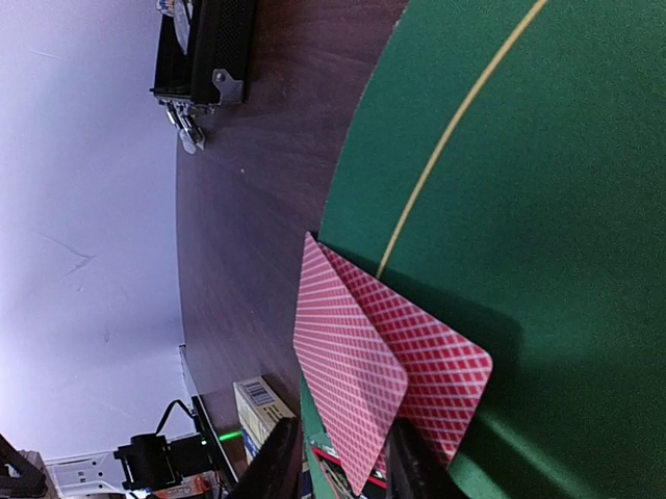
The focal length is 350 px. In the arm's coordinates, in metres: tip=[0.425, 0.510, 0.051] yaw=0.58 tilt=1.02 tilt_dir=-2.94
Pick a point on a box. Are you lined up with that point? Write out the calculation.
Box: at (260, 405)
Going straight down, the gripper lands at: (370, 425)
Error right in the picture ≈ -0.108 m
Error up in the picture ≈ -0.049 m (measured parallel to the ground, though from here the point appears above the landing spot)
Picture right, in the arm's axes = (cos(yaw), sin(yaw)) = (cos(0.58), sin(0.58)) = (0.836, 0.548)
Picture up, in the arm's axes = (-sin(yaw), cos(yaw)) = (-0.548, 0.836)
Move = error right × picture right + error up × picture up = -0.108 × (0.836, 0.548) + (-0.049) × (-0.548, 0.836) = (-0.063, -0.100) m
New position = tip + move = (0.425, 0.510) + (-0.063, -0.100) = (0.362, 0.410) m
Length of the move = √((-0.063)² + (-0.100)²) = 0.118 m
Lined up (within 0.02 m)? 0.118 ≥ 0.02, so no
